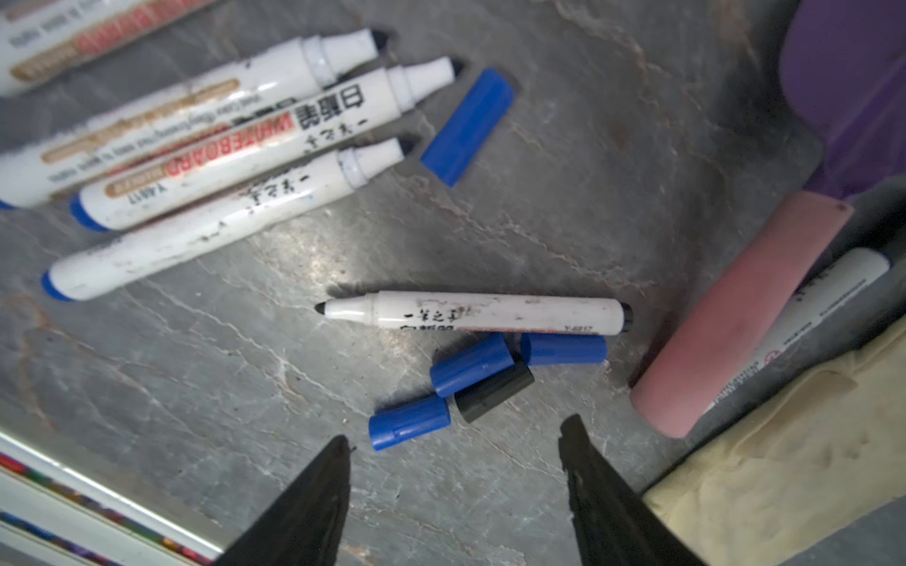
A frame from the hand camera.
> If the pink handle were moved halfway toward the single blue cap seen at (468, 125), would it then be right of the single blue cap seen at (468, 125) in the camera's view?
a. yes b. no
a
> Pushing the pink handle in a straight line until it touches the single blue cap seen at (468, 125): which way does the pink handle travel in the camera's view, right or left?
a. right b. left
b
